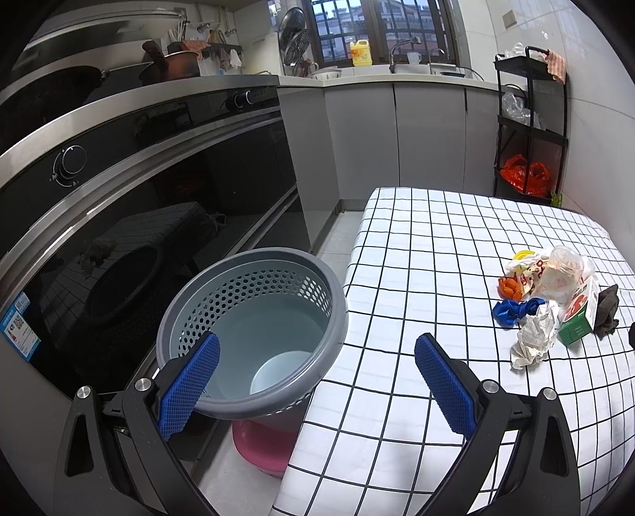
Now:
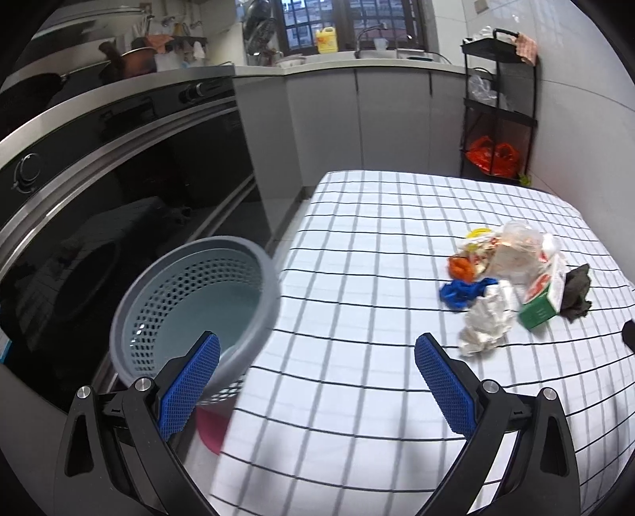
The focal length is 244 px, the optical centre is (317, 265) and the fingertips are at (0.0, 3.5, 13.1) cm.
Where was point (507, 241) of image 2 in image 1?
[552, 264]
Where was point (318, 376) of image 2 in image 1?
[389, 389]
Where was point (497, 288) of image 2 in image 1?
[546, 307]
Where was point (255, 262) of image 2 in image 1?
[315, 275]
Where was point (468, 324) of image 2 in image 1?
[520, 340]
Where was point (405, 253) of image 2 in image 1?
[459, 272]
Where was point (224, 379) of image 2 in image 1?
[295, 393]
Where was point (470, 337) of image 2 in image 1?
[522, 351]
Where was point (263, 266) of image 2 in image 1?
[328, 279]
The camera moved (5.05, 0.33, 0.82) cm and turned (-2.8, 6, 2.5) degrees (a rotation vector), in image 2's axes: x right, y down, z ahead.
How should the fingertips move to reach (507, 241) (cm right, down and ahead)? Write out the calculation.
Match in image 1: (552, 264)
Lens distortion: too large to triangulate
Estimated depth ≈ 21.9 cm
Right of the camera ≈ 21.9 cm
Down from the camera ≈ -2.7 cm
Offset = (right, down, depth) - fingertips = (21.9, -2.7, 21.9) - (0.0, 3.5, 13.1) = (21.9, -6.2, 8.8) cm
Between the fingers? no
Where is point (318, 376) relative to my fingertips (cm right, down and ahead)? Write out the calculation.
Match in image 1: (389, 389)
Lens distortion: too large to triangulate
Estimated depth ≈ 21.1 cm
Right of the camera ≈ 0.1 cm
Down from the camera ≈ 10.3 cm
Offset = (right, down, depth) - fingertips = (0.1, 10.3, 21.1) - (0.0, 3.5, 13.1) = (0.1, 6.8, 8.0) cm
Between the fingers? no
